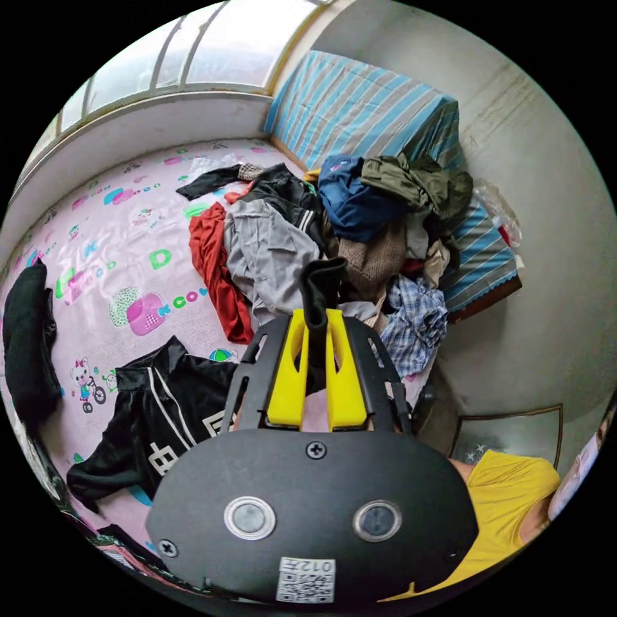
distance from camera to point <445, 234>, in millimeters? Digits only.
695
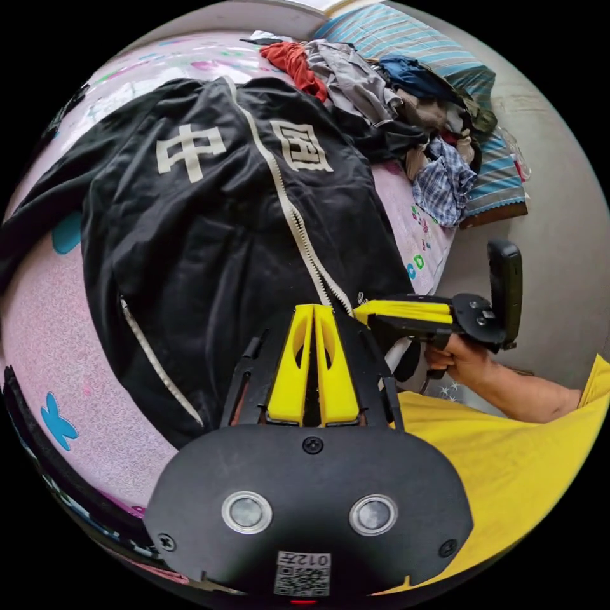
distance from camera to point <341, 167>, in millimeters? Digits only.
275
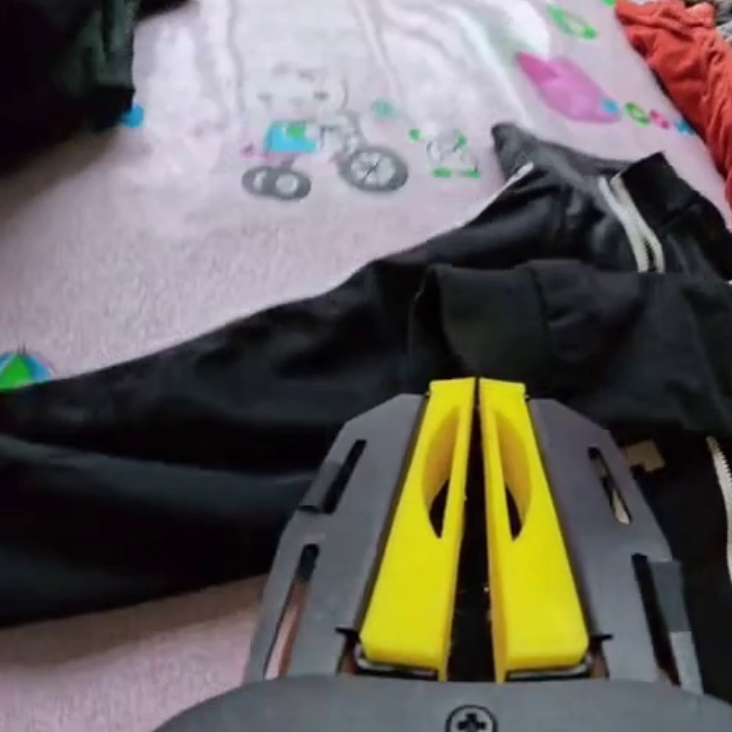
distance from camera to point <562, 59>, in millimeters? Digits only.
482
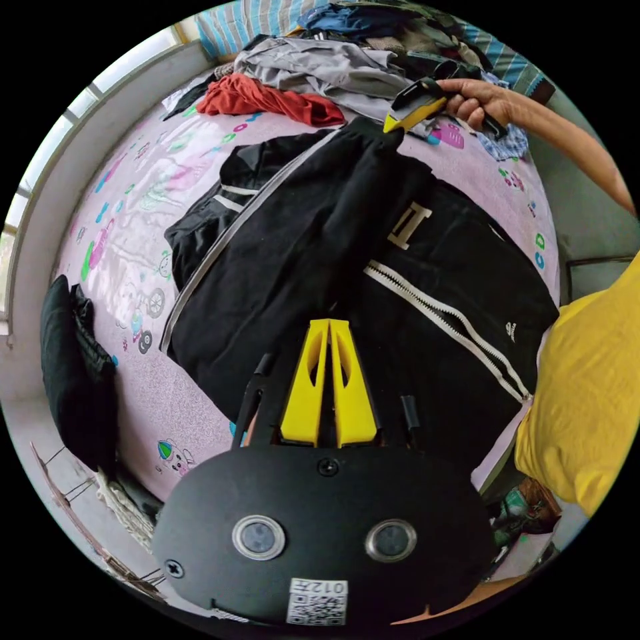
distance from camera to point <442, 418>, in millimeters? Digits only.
234
